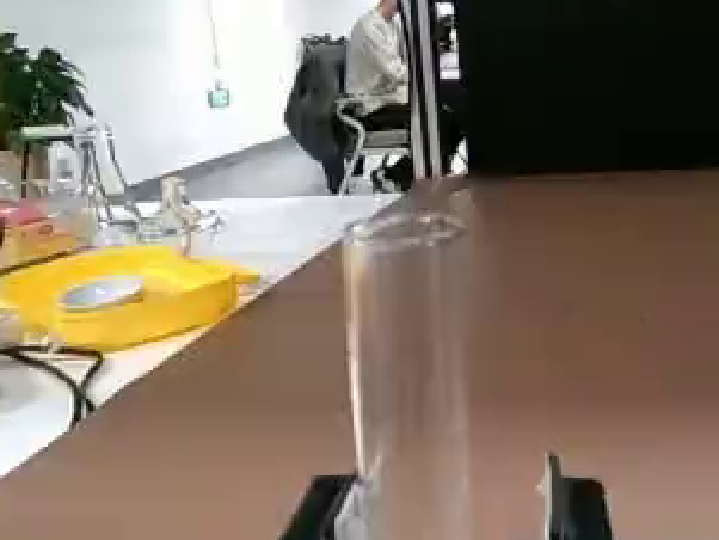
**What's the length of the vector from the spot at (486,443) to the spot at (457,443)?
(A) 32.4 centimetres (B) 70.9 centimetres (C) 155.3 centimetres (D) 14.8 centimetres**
A

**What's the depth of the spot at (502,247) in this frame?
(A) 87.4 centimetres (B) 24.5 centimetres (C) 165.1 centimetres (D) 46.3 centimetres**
A

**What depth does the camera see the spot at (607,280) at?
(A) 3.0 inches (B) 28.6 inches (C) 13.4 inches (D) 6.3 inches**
B

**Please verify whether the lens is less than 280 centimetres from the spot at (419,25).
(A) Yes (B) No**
A

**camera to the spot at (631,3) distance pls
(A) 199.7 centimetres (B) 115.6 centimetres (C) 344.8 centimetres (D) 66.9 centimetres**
B

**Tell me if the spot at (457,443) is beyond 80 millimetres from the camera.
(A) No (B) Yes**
B

